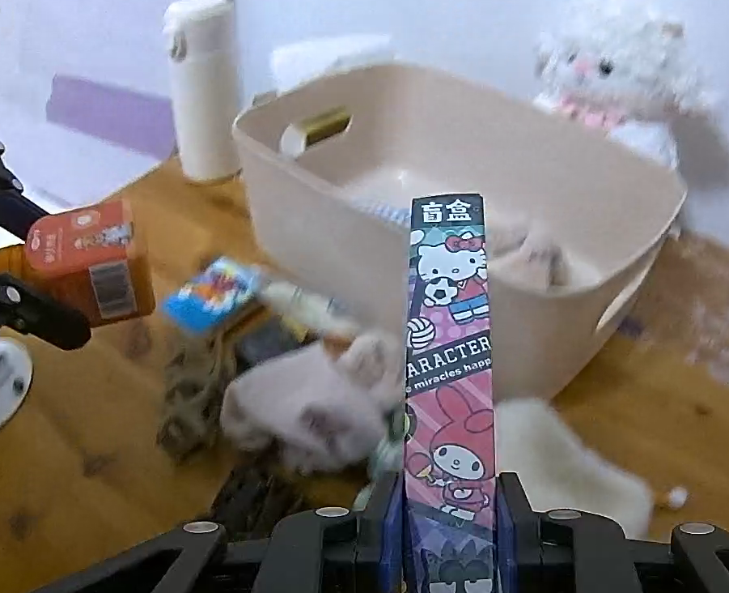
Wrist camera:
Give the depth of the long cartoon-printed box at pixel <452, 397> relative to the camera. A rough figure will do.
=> Roughly 12 cm.
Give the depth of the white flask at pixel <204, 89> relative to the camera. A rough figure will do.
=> Roughly 54 cm.
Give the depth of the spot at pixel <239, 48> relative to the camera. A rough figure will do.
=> Roughly 80 cm.
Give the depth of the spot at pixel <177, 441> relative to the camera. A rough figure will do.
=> Roughly 35 cm.
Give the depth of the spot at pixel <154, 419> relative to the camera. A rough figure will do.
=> Roughly 39 cm.
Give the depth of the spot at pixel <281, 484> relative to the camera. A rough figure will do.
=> Roughly 31 cm.
